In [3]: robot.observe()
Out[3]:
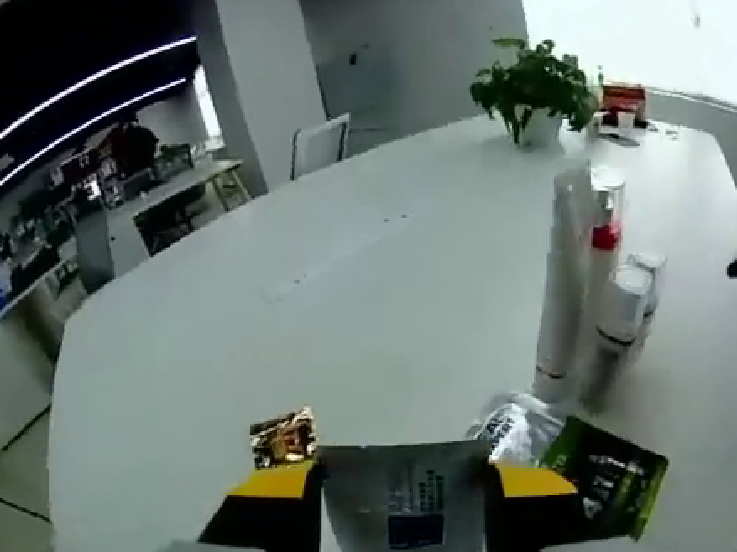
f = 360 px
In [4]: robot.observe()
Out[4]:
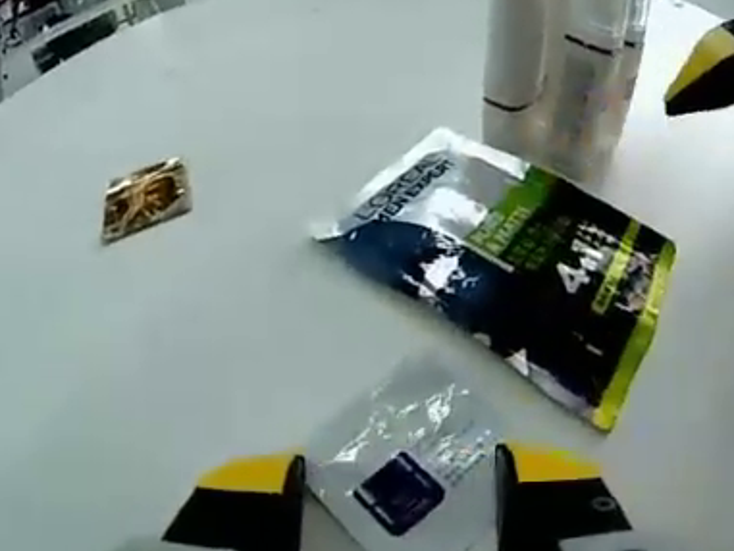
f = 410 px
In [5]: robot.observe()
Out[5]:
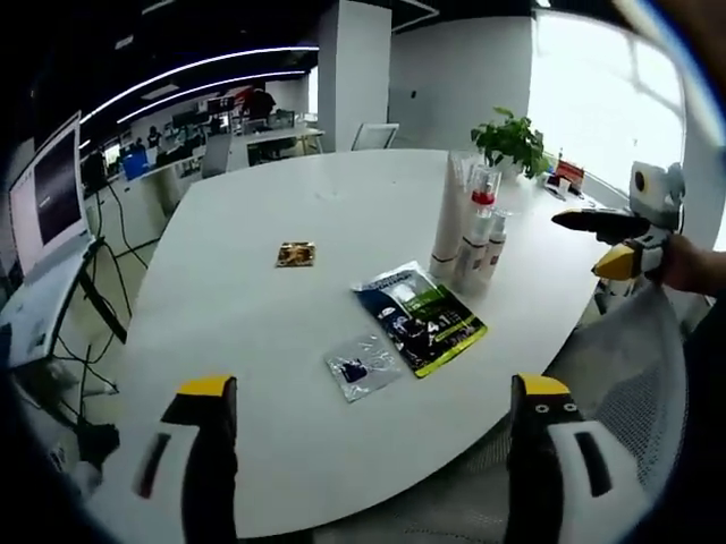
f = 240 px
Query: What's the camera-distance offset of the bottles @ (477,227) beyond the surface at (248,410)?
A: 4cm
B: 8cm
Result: B
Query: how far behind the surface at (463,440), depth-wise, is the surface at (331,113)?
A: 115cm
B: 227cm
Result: B
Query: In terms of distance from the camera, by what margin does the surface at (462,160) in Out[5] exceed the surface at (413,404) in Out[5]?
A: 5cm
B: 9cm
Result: A
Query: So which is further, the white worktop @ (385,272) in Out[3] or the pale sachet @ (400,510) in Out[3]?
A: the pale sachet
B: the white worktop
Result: B
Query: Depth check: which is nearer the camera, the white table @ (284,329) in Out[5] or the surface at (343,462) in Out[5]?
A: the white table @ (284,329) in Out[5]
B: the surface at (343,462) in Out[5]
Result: B
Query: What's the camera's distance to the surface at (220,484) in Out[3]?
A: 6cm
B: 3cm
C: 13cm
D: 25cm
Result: D
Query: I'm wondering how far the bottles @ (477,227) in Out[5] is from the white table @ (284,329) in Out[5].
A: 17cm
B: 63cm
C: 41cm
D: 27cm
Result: D
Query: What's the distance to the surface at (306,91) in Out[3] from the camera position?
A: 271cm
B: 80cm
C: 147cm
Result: A
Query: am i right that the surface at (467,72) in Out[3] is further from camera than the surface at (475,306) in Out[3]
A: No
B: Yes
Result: B
